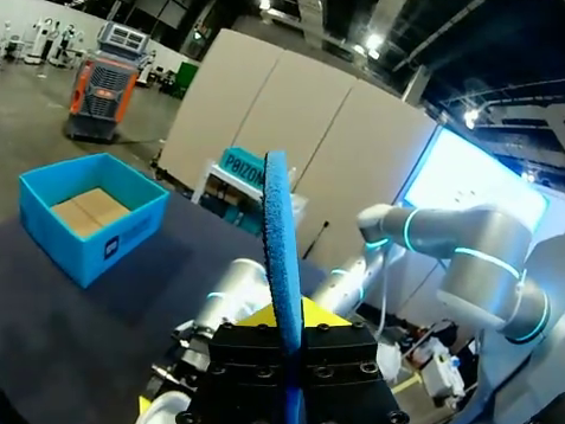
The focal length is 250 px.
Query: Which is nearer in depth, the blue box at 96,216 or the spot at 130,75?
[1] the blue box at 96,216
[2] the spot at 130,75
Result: [1] the blue box at 96,216
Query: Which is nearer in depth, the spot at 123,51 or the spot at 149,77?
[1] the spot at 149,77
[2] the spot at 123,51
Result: [2] the spot at 123,51
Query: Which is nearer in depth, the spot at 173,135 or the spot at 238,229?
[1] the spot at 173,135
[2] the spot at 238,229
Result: [2] the spot at 238,229
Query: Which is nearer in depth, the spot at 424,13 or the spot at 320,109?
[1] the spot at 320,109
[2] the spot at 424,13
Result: [1] the spot at 320,109
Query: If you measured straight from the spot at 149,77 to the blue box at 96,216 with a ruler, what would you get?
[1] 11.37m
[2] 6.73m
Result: [2] 6.73m
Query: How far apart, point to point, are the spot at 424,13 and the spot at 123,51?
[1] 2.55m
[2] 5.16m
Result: [2] 5.16m
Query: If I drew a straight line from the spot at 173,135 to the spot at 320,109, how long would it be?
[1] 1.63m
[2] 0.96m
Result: [1] 1.63m
